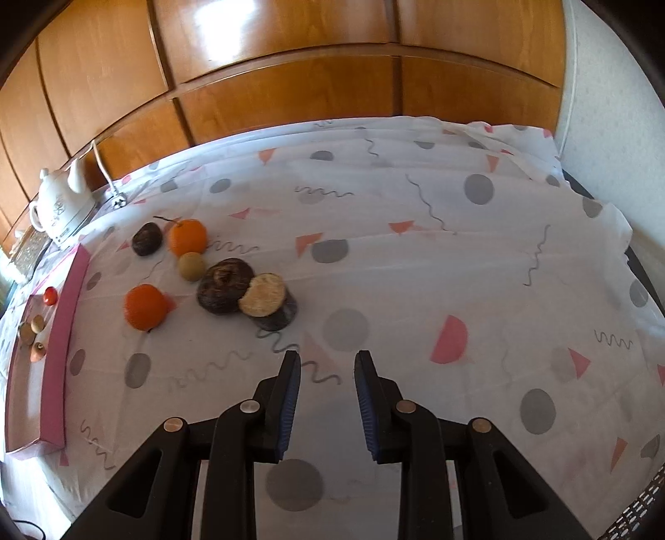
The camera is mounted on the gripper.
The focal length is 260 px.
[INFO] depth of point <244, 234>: 0.233 m.
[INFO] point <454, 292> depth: 0.165 m.
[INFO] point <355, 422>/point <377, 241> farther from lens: Point <377, 241>.
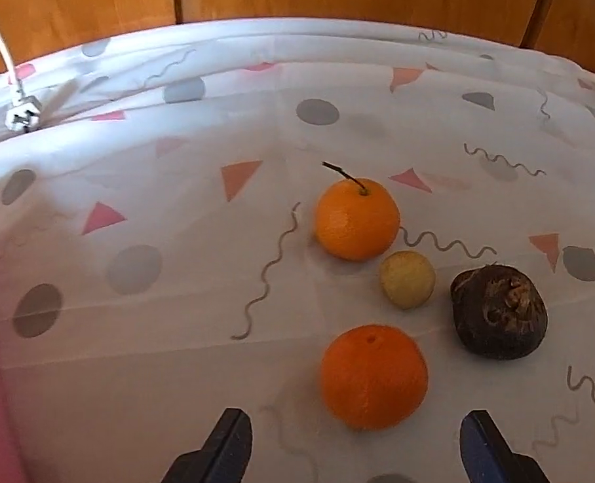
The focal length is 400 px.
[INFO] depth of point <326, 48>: 0.334 m.
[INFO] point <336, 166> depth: 0.236 m.
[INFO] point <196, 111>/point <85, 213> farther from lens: Point <196, 111>.
